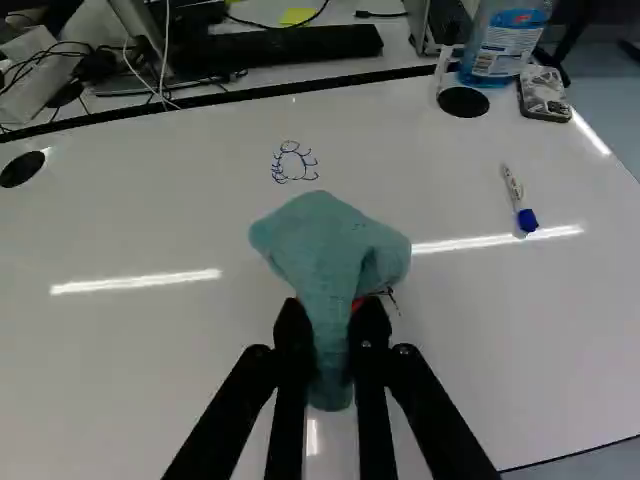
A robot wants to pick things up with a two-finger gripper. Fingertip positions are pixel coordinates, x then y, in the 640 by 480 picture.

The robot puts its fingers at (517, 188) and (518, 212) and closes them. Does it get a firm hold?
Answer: No

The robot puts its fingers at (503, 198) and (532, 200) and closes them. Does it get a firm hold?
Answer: Yes

